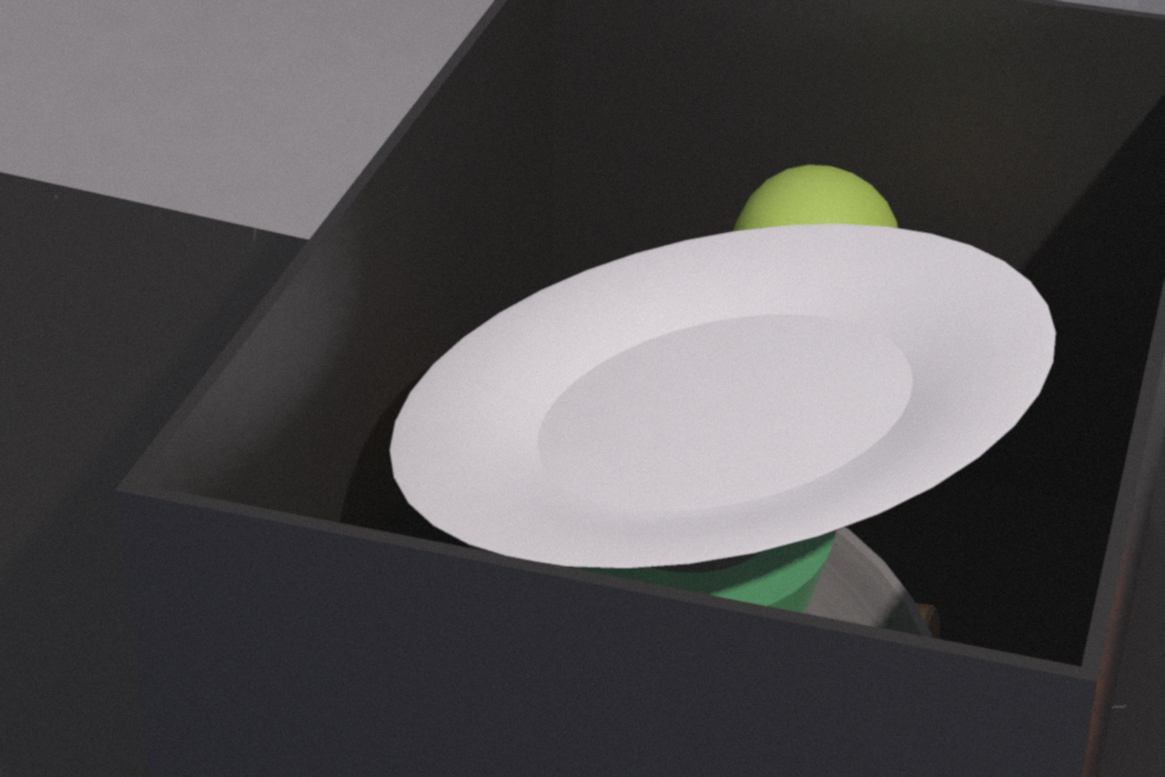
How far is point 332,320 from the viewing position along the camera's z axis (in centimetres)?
79.9

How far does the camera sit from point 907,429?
2.448 ft

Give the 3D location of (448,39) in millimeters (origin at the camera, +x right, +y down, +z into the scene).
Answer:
(-175, -454, 3274)

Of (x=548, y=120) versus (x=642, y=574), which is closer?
(x=642, y=574)

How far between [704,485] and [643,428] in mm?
45

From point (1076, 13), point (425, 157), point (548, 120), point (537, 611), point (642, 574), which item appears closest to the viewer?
point (537, 611)

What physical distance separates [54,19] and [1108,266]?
2.55 m

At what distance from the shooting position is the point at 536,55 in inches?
38.24

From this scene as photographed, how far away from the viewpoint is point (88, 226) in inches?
47.93

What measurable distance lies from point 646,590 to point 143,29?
9.088 ft

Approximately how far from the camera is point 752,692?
2.107 ft

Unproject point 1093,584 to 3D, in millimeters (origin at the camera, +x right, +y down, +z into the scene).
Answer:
(201, 77, 988)

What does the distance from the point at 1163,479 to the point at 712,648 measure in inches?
18.27

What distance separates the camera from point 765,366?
0.81 meters

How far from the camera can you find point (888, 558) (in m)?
1.00

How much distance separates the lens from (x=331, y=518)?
2.725 ft

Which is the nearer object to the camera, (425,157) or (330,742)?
(330,742)
